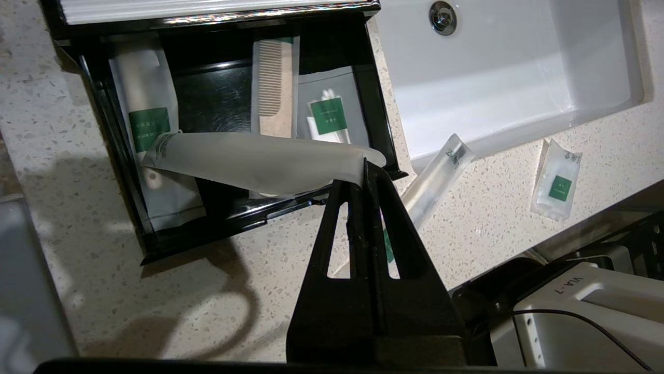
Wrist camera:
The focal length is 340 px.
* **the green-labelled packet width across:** 2.5 cm.
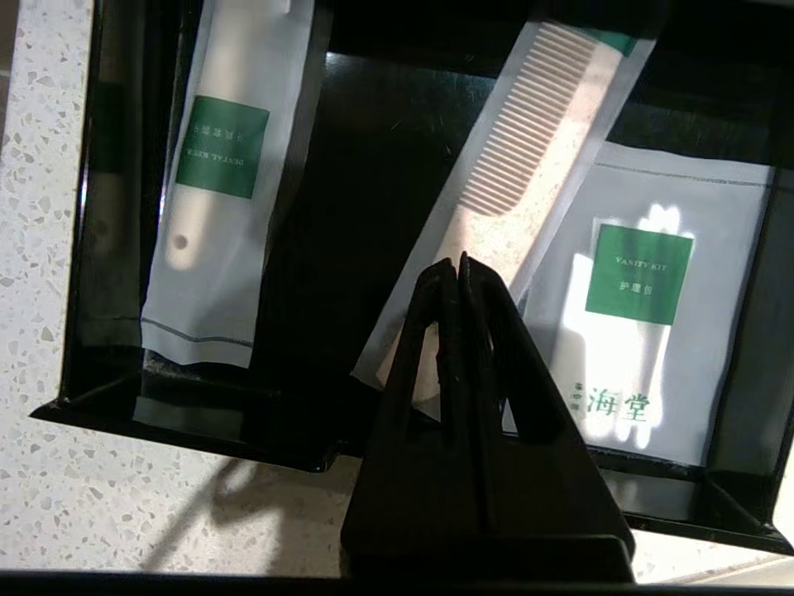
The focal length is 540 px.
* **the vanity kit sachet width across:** 6.3 cm.
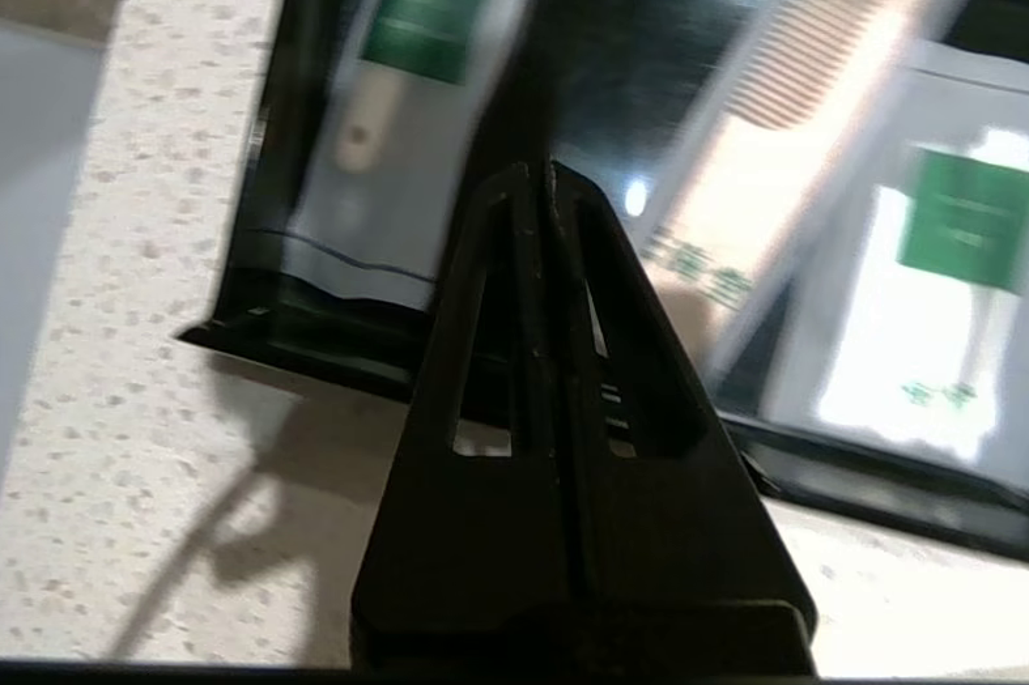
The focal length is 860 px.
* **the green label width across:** 2.7 cm.
